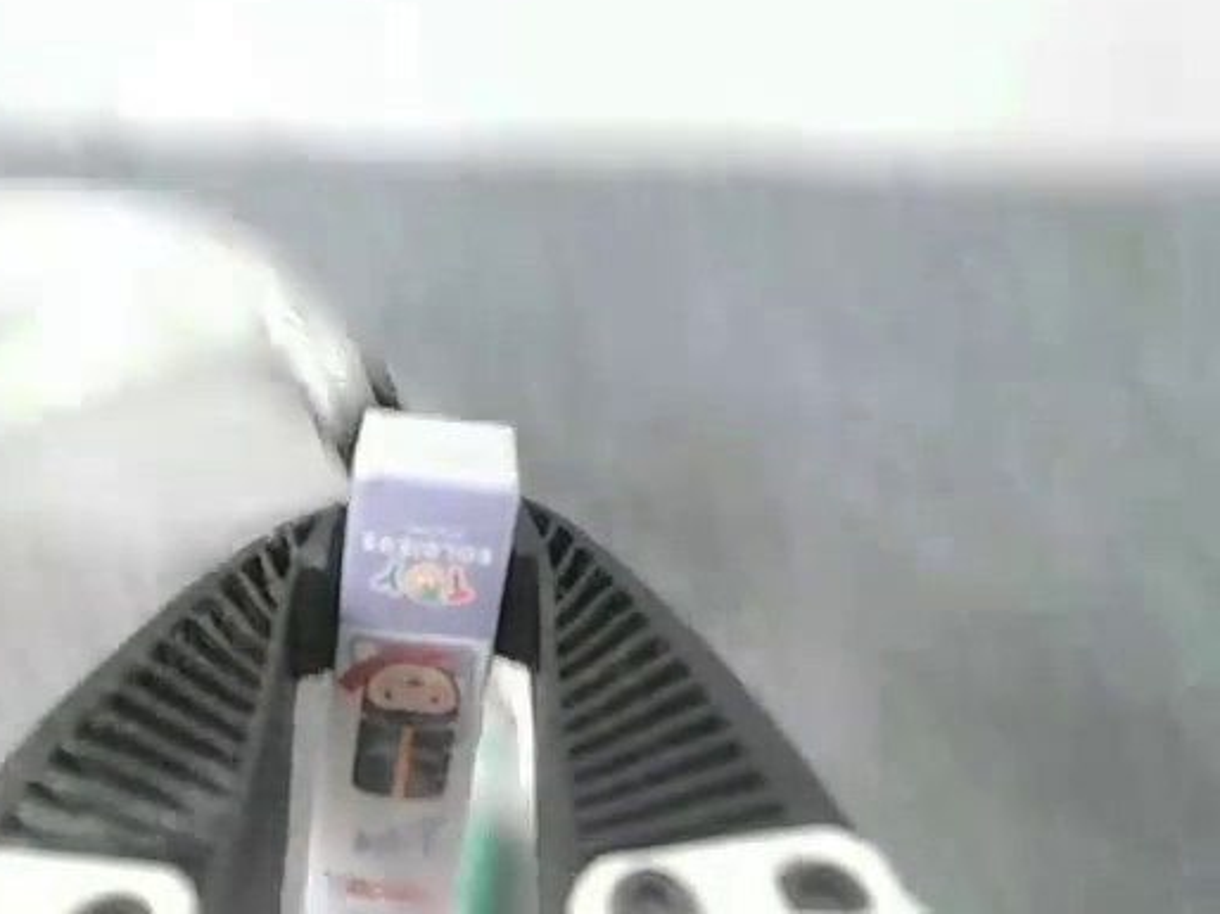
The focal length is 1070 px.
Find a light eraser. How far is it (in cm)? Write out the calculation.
Position in the image: (430, 521)
Opposite edges: (336, 660), (485, 678)
Size in the image = sqrt((485 - 336)**2 + (678 - 660)**2) = 150 px
Real size ~ 1.7 cm
Distance from the camera = focal length * real size / size in the image = 1070 * 1.7 / 150 = 12.1 cm
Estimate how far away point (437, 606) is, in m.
0.118
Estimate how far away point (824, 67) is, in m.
0.453
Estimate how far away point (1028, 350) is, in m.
0.387
